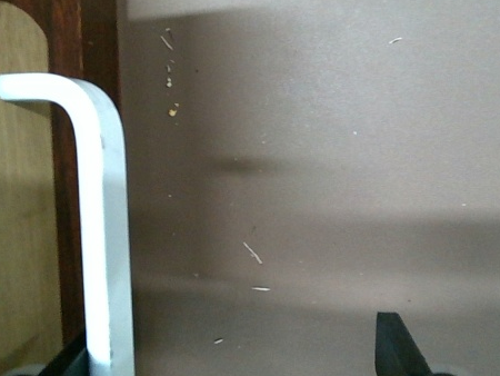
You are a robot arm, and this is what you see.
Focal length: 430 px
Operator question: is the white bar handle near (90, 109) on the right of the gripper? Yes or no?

no

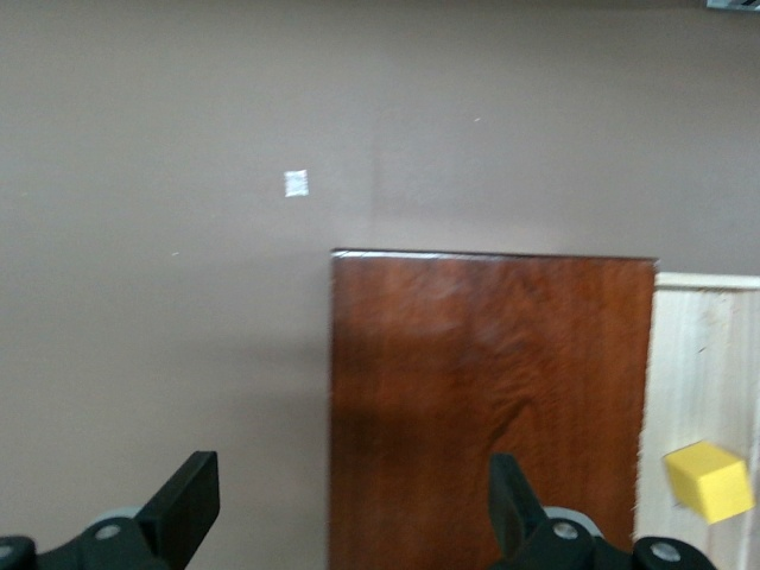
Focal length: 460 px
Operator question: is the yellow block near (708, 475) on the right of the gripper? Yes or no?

yes

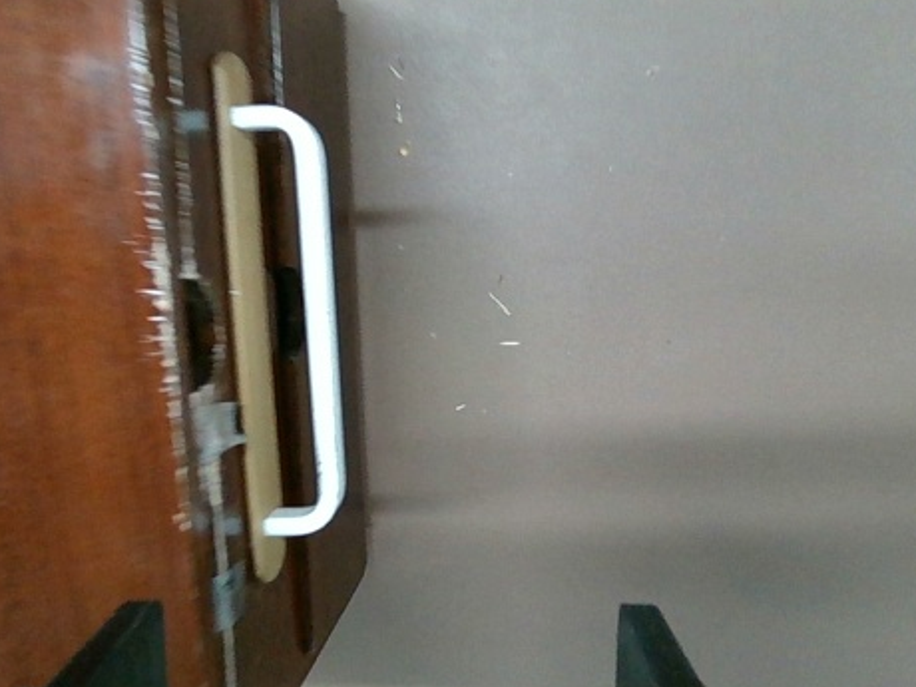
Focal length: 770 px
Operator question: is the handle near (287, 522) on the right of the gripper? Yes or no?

no

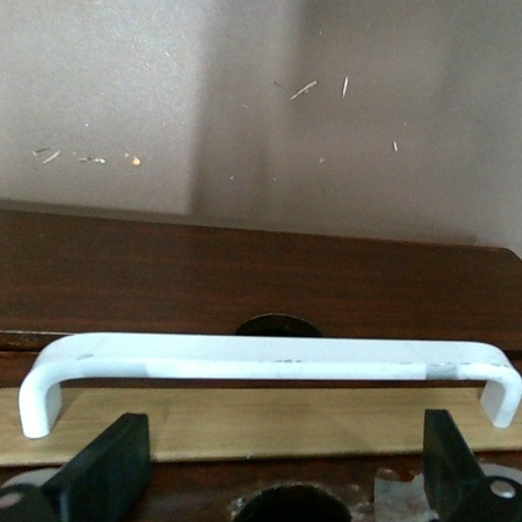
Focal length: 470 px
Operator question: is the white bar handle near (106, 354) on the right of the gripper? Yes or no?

no

